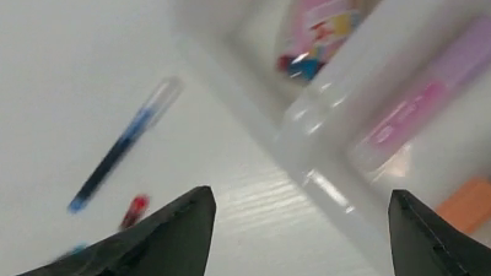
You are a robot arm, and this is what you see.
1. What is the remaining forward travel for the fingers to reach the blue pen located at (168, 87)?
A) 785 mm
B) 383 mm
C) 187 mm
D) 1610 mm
C
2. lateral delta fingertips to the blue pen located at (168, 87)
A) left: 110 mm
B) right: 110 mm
A
